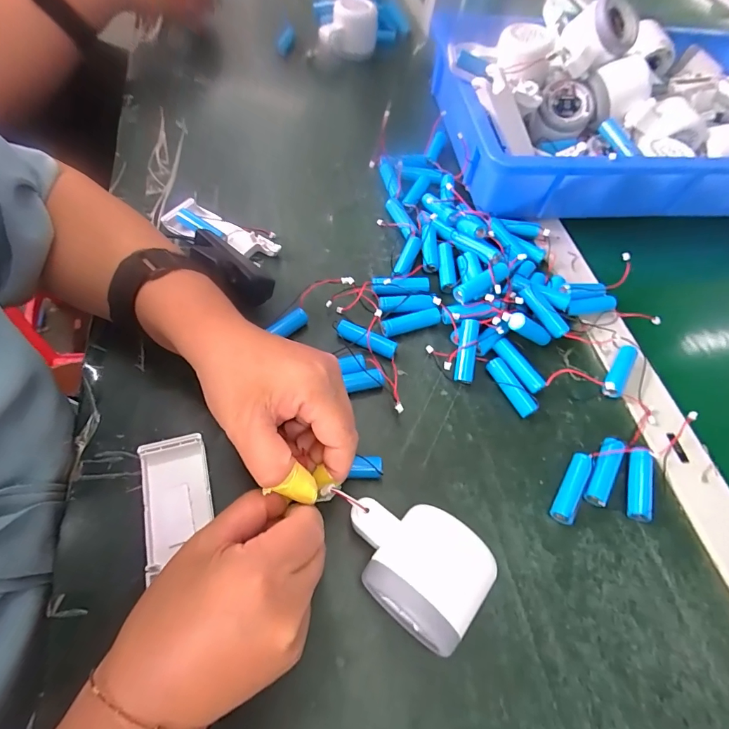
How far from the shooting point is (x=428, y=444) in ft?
0.982

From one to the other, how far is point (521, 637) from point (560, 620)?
27 millimetres

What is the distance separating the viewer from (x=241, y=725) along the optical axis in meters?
0.213

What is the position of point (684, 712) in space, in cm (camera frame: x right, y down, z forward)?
(18.2, 19.8, 22.9)

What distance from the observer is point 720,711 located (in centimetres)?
23.1

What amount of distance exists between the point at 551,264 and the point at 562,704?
0.338 m

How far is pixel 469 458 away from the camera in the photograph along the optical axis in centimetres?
29.7

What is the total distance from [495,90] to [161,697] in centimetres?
51.6

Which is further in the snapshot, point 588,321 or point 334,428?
point 588,321

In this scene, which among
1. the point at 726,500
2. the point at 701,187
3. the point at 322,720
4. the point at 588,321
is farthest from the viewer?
the point at 701,187

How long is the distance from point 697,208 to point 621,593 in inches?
15.81

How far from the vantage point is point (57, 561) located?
0.240m

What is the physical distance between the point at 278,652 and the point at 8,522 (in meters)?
0.166

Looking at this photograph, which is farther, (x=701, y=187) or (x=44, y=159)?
(x=701, y=187)

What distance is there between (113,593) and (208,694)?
0.102m

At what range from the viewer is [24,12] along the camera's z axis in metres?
0.447

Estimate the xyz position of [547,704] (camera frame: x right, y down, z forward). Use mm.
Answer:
(103, 191, 227)

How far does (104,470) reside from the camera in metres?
0.270

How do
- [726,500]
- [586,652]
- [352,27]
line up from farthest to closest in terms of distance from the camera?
[352,27] → [726,500] → [586,652]

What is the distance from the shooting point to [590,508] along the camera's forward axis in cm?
28.3

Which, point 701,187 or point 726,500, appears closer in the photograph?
point 726,500

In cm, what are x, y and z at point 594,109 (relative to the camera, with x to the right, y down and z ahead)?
(24.8, -27.5, 44.3)

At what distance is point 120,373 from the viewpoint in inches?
11.97
